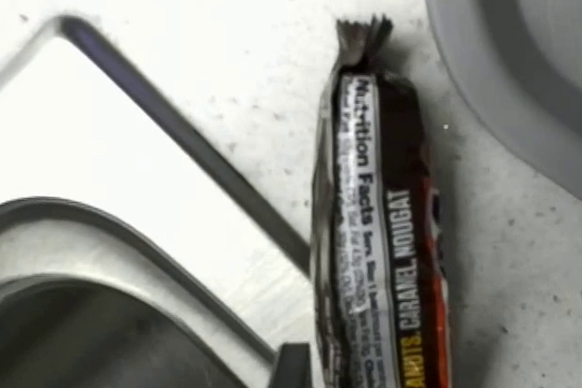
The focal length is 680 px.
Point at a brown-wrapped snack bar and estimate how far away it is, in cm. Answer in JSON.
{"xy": [375, 223], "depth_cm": 16.0}
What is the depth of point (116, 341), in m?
0.343
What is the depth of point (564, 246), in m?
0.185
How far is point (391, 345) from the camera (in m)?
0.175
